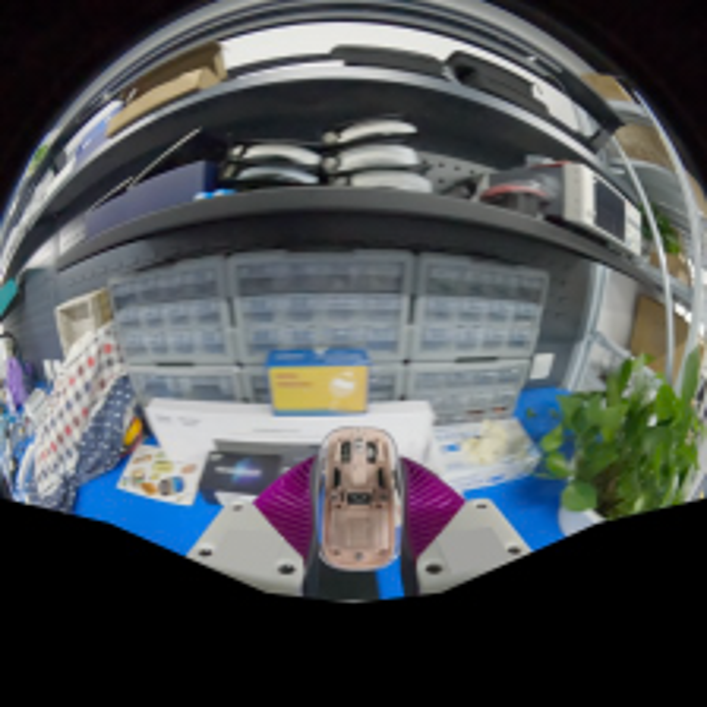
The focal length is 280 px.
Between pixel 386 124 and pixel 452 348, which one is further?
pixel 452 348

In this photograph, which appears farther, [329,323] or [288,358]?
[329,323]

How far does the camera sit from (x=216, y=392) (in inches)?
18.75

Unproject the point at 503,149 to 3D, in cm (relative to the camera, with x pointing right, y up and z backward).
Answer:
(35.1, 47.7, -43.6)

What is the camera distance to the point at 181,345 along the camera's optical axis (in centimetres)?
43.4

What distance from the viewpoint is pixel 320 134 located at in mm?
423

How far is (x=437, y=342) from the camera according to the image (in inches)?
18.50

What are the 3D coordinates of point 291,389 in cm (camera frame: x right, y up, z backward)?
(-9.4, -5.6, -40.8)

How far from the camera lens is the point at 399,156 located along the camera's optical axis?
0.297 meters

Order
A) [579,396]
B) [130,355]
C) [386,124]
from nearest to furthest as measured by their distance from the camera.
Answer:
[386,124], [579,396], [130,355]

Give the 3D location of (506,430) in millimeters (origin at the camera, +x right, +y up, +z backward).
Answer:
(316, -162, -494)

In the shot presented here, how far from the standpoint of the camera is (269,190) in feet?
0.713

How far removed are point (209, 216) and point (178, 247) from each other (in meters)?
0.409

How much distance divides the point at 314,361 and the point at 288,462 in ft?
0.687

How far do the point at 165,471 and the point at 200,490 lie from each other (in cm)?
14.8

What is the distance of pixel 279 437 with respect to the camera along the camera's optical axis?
445mm

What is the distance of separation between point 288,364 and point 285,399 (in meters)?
0.058

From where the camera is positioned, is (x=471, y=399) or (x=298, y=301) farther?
(x=471, y=399)

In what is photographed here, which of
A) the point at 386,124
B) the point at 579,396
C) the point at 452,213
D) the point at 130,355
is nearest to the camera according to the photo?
the point at 452,213

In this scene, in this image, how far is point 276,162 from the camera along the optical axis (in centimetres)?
29.3

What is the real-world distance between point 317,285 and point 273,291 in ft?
0.229

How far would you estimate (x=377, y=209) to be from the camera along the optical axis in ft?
0.781

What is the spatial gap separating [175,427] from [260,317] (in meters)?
0.274
